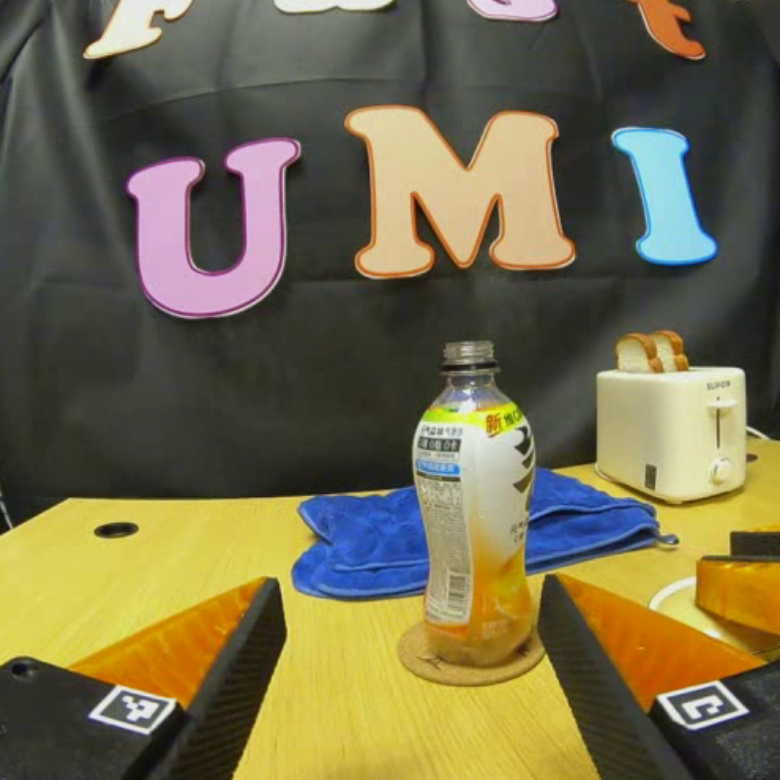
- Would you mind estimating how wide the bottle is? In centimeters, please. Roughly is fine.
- 5 centimetres.
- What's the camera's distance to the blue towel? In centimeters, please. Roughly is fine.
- 40 centimetres.
